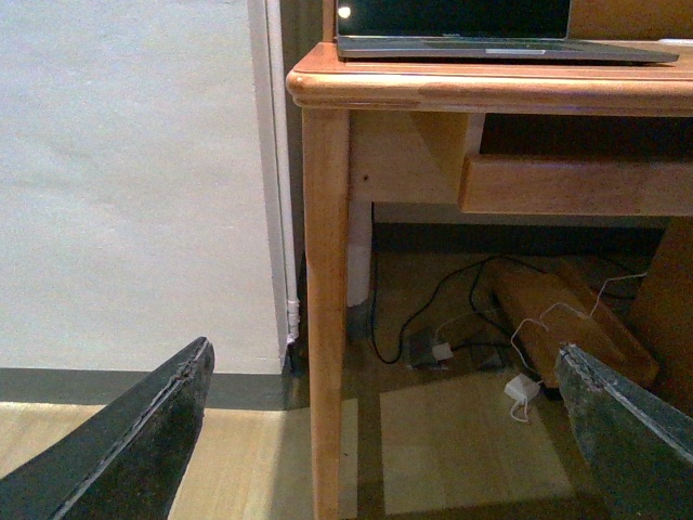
how much farther is the surface at (318, 313) compared to the surface at (667, 425)
[centimetres]
Just about 37.2 cm.
how much farther is the surface at (468, 316) compared to the surface at (474, 181)
[centimetres]
Just about 89.7 cm.
how much farther is the surface at (507, 284) compared to the surface at (521, 399)
[centimetres]
Just about 24.5 cm.
Range to the surface at (522, 446) (centimetres)?
88.6 cm.
